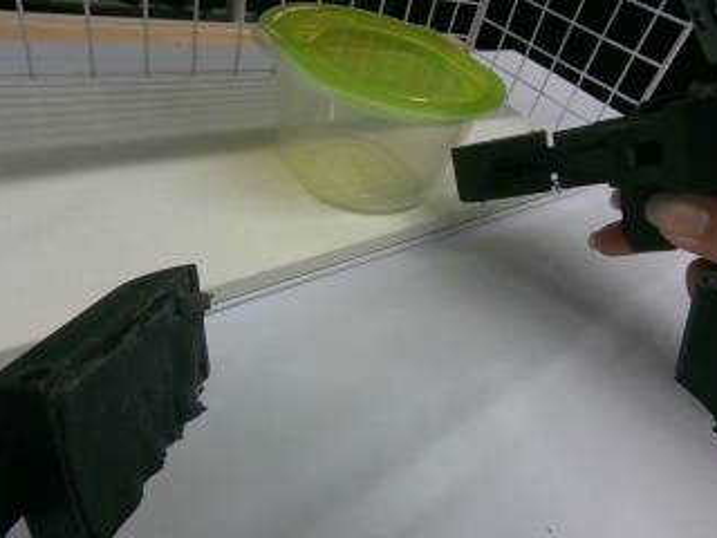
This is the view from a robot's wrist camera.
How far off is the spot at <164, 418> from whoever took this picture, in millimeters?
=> About 74 millimeters.
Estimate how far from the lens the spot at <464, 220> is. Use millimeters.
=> About 259 millimeters.
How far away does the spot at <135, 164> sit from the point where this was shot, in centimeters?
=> About 21.2 centimeters.
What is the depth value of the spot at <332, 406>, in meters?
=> About 0.166 meters.
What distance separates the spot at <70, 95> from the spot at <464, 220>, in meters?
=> About 0.202 meters.
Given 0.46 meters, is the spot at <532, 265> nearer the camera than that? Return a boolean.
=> True
